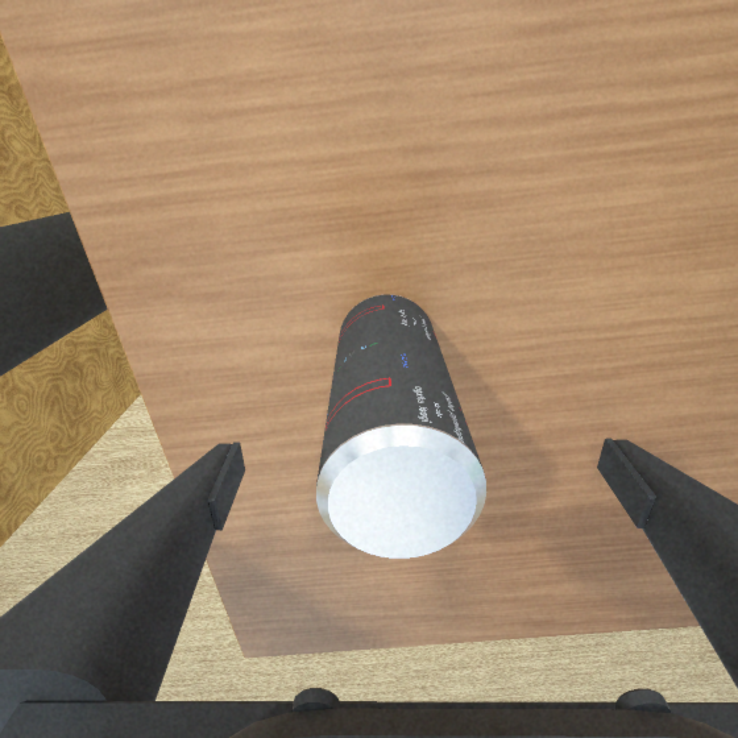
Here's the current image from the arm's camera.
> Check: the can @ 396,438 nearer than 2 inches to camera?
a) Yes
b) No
b)
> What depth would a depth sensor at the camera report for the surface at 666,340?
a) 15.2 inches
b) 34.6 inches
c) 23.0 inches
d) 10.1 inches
d)
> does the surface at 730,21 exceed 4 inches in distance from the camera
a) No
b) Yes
b)
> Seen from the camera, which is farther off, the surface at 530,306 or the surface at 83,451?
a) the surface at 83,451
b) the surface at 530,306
a)
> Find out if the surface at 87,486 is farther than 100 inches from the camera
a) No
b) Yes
a)
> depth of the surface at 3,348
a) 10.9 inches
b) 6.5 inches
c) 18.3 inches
a)
